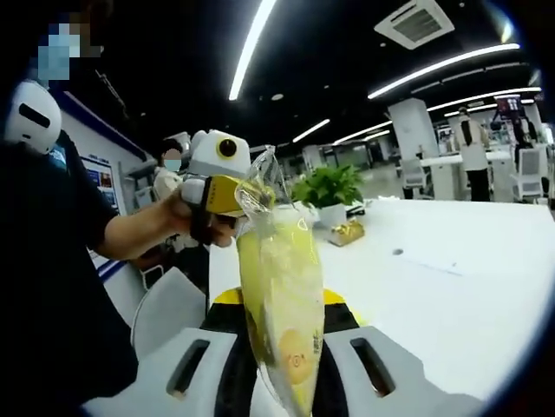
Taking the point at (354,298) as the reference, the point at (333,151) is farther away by 15.1 ft.
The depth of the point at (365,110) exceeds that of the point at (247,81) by 5.9 ft.
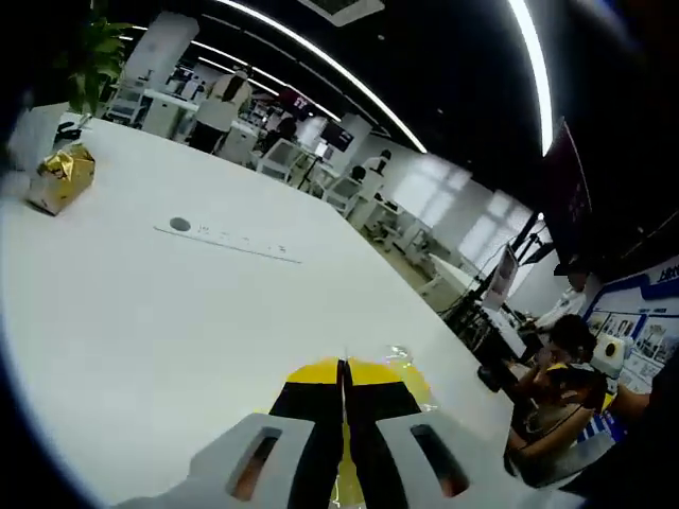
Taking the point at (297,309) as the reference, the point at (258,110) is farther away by 14.6 ft.
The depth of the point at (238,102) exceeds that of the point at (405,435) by 5.5 ft.
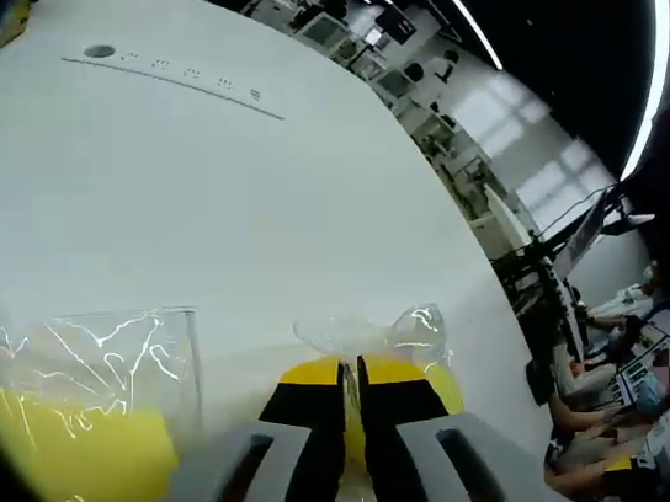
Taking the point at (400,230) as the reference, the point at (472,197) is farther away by 11.9 ft.
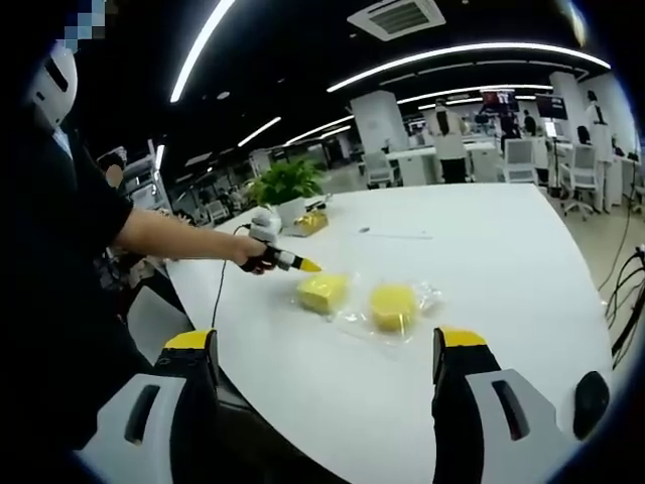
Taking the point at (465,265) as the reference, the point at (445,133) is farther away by 5.3 ft.
